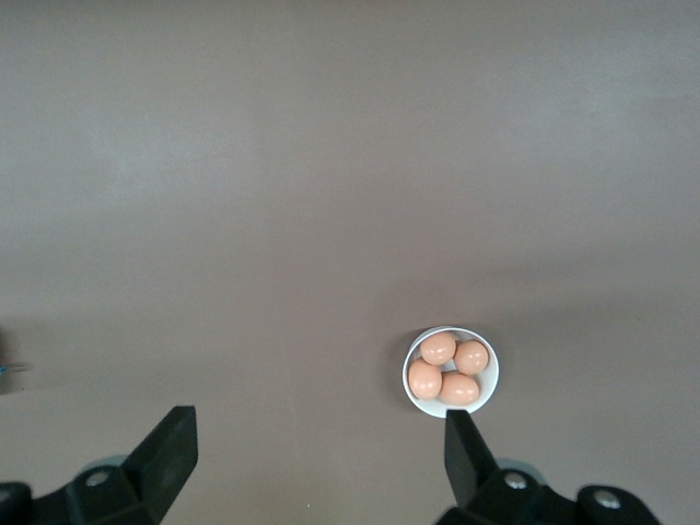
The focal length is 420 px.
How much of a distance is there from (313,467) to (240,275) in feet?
0.95

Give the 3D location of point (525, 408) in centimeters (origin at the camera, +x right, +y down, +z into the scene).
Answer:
(23.7, 19.8, 57.7)

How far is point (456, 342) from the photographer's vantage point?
542 millimetres

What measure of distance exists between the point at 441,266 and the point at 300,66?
300 mm

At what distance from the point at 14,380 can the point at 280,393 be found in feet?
1.19

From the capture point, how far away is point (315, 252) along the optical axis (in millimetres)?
541

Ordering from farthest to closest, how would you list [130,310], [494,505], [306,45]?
1. [130,310]
2. [306,45]
3. [494,505]

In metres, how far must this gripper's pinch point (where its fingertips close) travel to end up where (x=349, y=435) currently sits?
0.46

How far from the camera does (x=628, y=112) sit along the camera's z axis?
20.13 inches

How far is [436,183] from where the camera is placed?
0.53 m

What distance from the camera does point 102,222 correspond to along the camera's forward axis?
21.04 inches

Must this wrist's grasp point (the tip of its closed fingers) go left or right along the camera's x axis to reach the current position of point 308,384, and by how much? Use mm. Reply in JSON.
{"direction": "left", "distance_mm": 48}

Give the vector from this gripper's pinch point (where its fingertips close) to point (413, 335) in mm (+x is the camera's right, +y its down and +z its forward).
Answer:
(92, 34, 396)

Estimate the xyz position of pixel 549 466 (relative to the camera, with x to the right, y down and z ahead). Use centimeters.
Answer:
(27.8, 28.5, 59.2)

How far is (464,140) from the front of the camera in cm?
51.7

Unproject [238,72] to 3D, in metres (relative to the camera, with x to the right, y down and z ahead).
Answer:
(-0.136, -0.229, 0.504)

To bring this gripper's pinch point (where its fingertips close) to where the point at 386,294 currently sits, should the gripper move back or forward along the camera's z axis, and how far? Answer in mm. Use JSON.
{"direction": "forward", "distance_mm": 386}

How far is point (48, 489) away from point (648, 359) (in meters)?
0.85

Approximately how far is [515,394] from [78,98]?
0.68m

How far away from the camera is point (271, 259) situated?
1.781 ft

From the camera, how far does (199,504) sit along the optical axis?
604 mm

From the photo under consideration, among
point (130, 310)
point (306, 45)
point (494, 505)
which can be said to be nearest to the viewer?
point (494, 505)

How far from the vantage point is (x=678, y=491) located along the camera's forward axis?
1.962 feet

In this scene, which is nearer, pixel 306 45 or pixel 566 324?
pixel 306 45

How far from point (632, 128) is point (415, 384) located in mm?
413

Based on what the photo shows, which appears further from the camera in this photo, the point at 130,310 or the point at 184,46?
the point at 130,310
